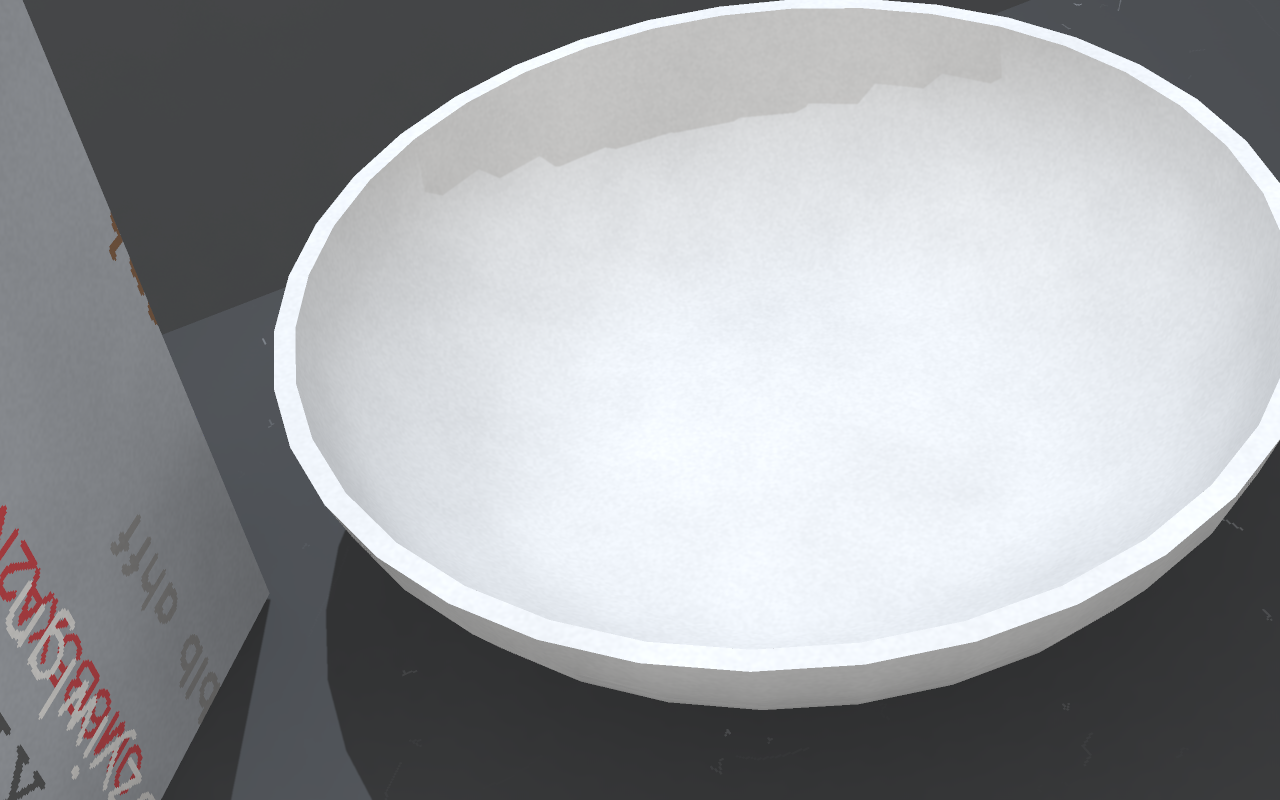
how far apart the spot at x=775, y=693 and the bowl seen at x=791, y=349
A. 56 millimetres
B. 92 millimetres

B. 92 millimetres

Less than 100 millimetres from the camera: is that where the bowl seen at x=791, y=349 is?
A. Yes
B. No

B. No

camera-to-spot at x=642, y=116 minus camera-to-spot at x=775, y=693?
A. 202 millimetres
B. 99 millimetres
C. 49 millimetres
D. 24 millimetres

B. 99 millimetres

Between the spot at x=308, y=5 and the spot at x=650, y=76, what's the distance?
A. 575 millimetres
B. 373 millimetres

B. 373 millimetres

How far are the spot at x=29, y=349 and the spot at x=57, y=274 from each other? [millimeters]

10 millimetres.

